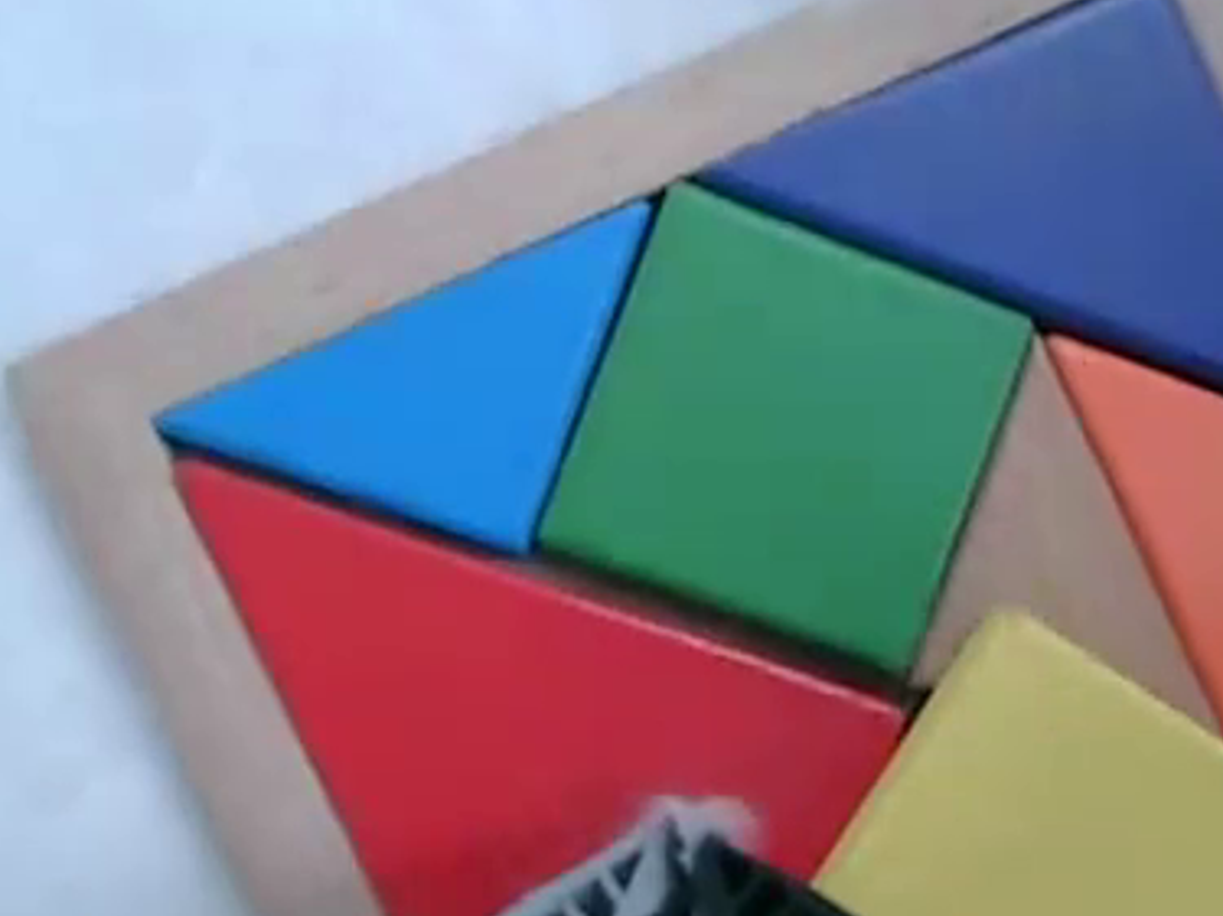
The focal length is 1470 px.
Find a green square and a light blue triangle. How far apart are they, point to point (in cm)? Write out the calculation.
Green square: pixel (787, 422), depth: about 13.1 cm
Light blue triangle: pixel (428, 402), depth: about 12.9 cm
Offset across the image: about 3.1 cm
Depth offset = 13.1 - 12.9 = 0.2 cm
Straight-line distance = sqrt(offset across the image^2 + depth offset^2) = sqrt(3.1^2 + 0.2^2) = 3.1 cm
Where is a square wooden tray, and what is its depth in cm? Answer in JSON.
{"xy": [119, 454], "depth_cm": 13.0}
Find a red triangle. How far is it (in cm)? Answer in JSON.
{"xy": [510, 712], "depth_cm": 12.9}
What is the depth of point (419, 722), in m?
0.129
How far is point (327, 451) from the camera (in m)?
0.128
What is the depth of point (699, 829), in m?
0.129
